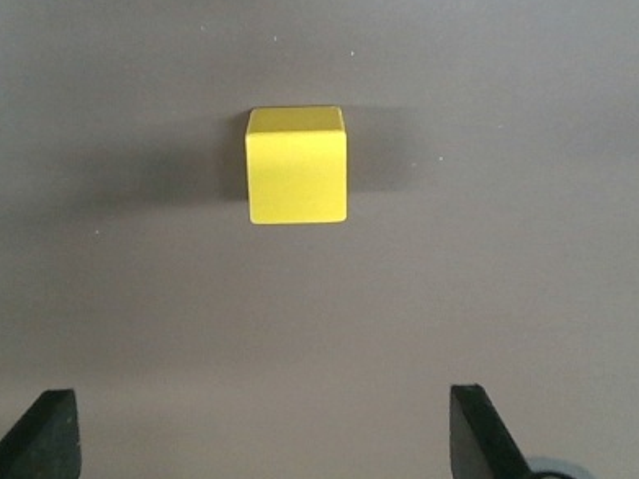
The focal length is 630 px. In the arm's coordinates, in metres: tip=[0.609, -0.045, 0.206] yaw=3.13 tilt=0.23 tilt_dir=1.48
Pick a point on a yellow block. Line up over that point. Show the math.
Yellow block: pixel (293, 144)
Going straight down, the gripper lands at: (287, 173)
Error right in the image ≈ 0.004 m
Error up in the image ≈ 0.015 m
Image right, in the arm's axes = (cos(yaw), sin(yaw)) = (cos(3.13), sin(3.13)) = (-1.000, 0.012)
Image up, in the arm's axes = (-sin(yaw), cos(yaw)) = (-0.012, -1.000)
Move = error right · image right + error up · image up = 0.004 · (-1.000, 0.012) + 0.015 · (-0.012, -1.000) = (-0.004, -0.015) m
Goal = tip + move = (0.609, -0.045) + (-0.004, -0.015) = (0.605, -0.060) m
Length of the move = √((-0.004)² + (-0.015)²) = 0.016 m
Lined up already (within 0.02 m)? 0.016 < 0.02, so yes
